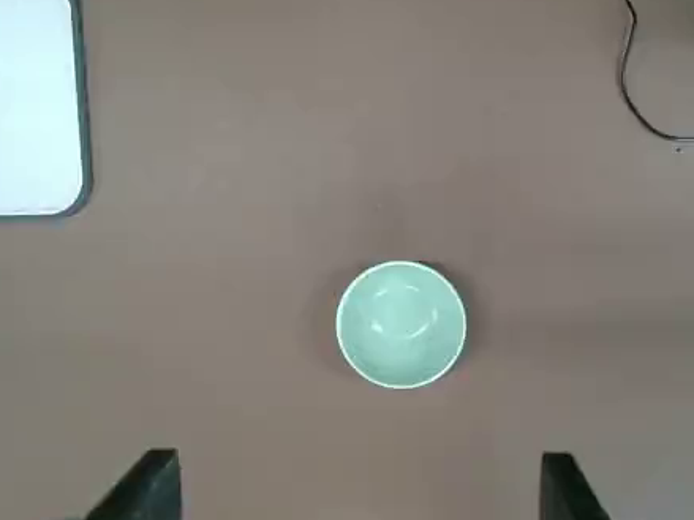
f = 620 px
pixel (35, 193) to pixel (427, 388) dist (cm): 44.7
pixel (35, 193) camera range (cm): 65.0
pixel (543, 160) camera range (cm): 58.9
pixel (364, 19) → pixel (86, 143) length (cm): 30.6
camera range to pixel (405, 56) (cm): 59.6
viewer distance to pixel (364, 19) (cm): 59.7
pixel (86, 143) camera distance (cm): 64.1
